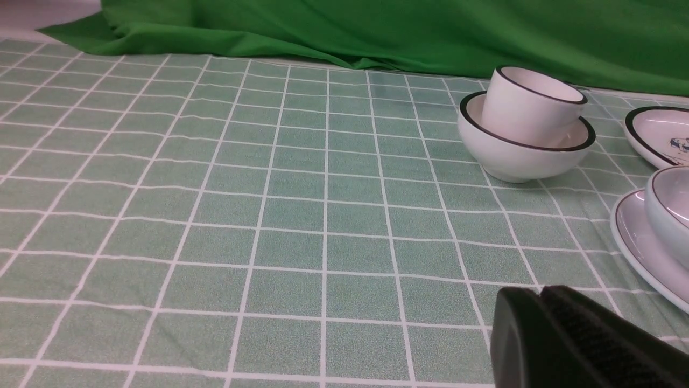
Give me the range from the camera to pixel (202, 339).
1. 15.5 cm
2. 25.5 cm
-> 2. 25.5 cm
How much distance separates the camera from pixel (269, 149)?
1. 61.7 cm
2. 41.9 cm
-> 2. 41.9 cm
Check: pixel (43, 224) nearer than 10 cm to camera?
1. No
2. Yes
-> 1. No
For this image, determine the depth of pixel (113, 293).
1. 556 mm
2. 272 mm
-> 2. 272 mm
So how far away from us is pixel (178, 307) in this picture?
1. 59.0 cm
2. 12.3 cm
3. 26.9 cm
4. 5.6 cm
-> 3. 26.9 cm
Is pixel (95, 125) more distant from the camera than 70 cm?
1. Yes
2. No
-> 2. No
